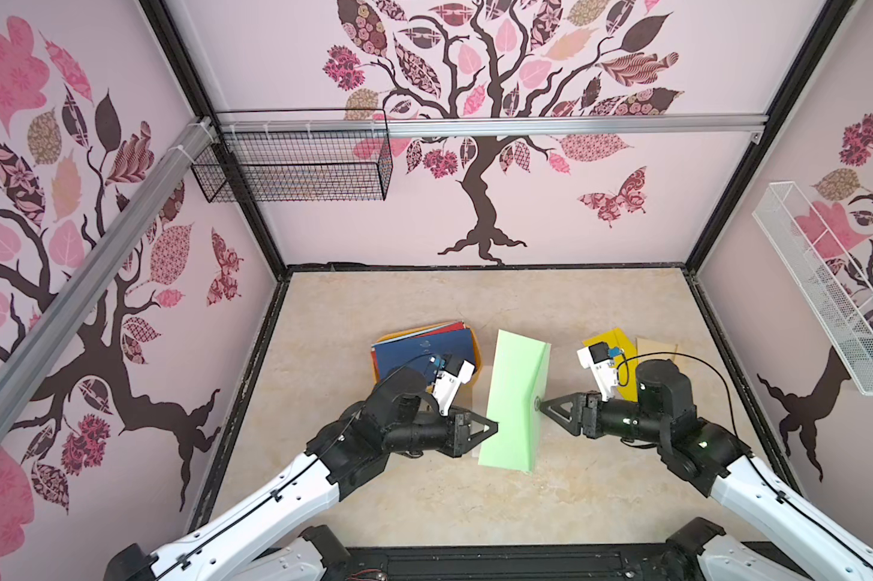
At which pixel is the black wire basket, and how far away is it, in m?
(227, 171), 1.000 m
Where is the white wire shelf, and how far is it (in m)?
(818, 272), 0.840 m
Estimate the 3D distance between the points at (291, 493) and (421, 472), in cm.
42.5
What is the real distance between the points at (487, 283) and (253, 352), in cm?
64.1
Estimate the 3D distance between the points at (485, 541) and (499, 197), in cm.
78.9
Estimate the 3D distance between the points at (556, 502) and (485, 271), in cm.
64.1
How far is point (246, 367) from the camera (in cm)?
109.0
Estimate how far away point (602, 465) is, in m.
0.882
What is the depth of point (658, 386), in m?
0.584
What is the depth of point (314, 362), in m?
1.050
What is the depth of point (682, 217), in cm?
116.8
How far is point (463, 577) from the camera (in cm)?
76.2
